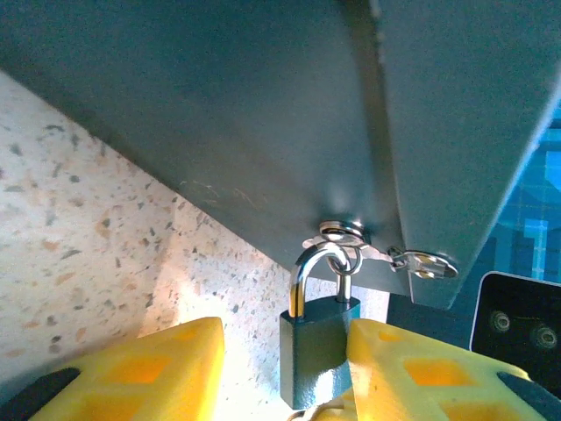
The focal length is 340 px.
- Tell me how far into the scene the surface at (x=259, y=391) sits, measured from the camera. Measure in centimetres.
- 15.5cm
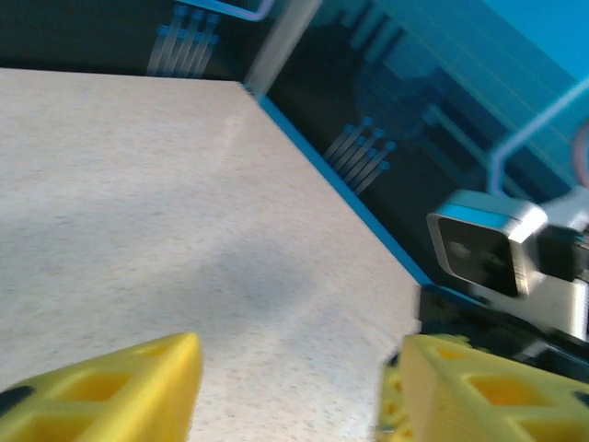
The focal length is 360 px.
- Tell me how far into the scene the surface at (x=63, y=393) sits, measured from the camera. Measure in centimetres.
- 6.3cm
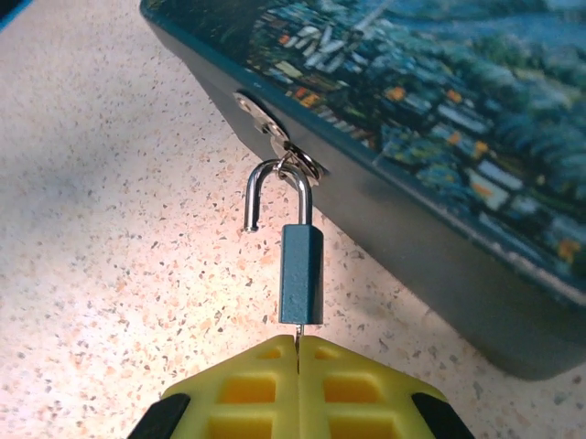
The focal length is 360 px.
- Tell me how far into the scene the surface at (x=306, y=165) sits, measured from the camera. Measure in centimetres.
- 10.1cm
